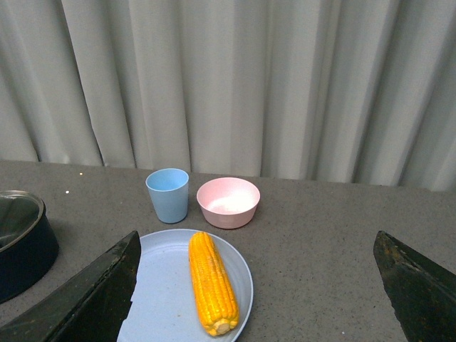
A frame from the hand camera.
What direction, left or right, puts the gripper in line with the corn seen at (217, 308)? Left.
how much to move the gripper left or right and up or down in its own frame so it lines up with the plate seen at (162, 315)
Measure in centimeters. Left by 9.6 cm, then down by 28.0 cm.
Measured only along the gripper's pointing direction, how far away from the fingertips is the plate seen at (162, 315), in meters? Around 0.154 m.
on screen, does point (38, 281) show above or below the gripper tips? Below.
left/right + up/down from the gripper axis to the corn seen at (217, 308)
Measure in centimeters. Left by 2.1 cm, then down by 23.4 cm.
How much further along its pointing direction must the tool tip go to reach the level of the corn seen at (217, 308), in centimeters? Around 13.4 cm.
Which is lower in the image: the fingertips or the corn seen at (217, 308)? The corn seen at (217, 308).
